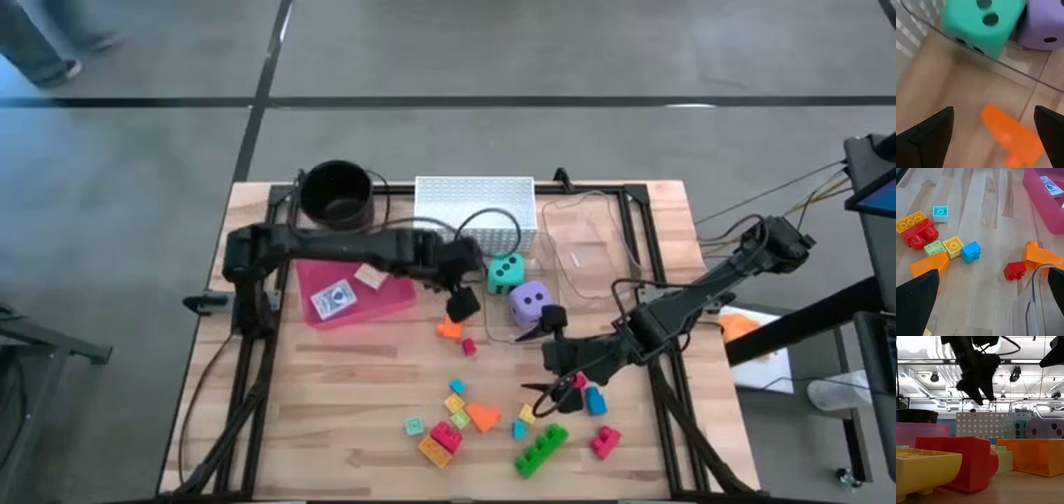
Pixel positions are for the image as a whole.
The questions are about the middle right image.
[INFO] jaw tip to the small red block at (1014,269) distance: 17 centimeters.
